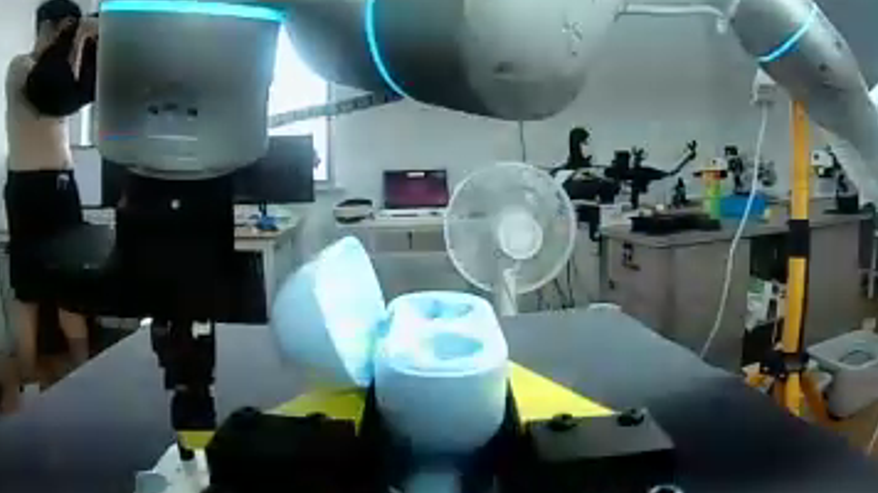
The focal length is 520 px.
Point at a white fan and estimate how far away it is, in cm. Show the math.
Position in the image: (509, 228)
Edges: (461, 274), (556, 184)
Apparent span = sqrt((556 - 461)^2 + (274 - 184)^2) = 131 px
Actual span: about 31.5 cm
Distance from the camera = focal length * actual span / apparent span = 520 * 31.5 / 131 = 125.0 cm
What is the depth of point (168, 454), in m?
0.299
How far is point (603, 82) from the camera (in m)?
2.765
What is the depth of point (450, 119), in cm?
274.7
